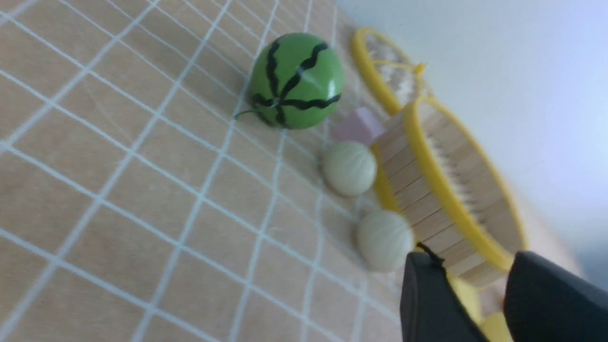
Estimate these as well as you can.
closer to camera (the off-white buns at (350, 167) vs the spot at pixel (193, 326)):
the spot at pixel (193, 326)
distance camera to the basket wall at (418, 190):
405mm
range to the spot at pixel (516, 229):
526mm
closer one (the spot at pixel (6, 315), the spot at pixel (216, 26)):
the spot at pixel (6, 315)
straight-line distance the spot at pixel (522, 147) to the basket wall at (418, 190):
587mm
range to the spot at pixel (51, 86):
216mm
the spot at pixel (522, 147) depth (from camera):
881mm
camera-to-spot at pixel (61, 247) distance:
174mm
